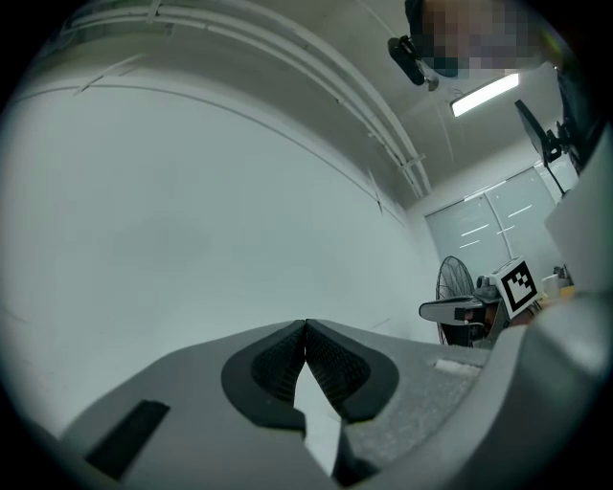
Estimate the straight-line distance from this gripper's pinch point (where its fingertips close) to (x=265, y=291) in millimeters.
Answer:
377

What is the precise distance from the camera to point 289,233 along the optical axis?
58.8 centimetres

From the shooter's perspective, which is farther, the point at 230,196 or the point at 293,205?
the point at 293,205

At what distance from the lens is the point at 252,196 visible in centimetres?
53.8

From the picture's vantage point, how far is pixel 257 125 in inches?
28.01

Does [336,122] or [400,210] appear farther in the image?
[400,210]

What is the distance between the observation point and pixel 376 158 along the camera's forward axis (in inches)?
103.08

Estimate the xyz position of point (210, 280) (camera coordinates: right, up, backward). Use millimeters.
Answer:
(-271, -101, -356)

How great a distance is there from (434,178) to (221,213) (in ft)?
11.160

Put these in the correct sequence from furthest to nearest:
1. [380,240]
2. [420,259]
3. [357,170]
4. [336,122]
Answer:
1. [420,259]
2. [336,122]
3. [357,170]
4. [380,240]

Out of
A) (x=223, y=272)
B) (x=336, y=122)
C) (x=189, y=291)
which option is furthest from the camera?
(x=336, y=122)

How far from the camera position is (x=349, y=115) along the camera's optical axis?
5.967 feet

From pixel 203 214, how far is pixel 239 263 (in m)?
0.198

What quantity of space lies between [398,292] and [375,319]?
1.629ft

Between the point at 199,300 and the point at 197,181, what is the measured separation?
39.9 cm

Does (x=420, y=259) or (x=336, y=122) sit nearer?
(x=336, y=122)

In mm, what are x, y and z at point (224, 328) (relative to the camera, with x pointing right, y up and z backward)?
(-225, -230, -332)

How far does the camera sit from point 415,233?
2.226 meters

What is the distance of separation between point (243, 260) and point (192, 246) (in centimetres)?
16.1

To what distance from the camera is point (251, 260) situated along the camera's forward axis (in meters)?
0.453

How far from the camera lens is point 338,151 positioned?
54.70 inches

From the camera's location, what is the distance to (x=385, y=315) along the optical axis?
33.06 inches

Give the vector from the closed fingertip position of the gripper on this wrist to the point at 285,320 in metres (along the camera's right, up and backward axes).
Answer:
(-0.078, -0.198, -0.339)

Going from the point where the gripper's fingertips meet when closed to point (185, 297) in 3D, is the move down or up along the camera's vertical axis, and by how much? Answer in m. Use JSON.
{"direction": "down", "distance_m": 0.083}

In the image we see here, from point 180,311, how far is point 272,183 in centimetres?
59.7

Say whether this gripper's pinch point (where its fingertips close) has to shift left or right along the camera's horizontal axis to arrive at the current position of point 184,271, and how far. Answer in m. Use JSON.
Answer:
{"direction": "left", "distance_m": 0.339}

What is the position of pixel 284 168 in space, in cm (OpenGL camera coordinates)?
(-11.8, 41.1, -72.0)
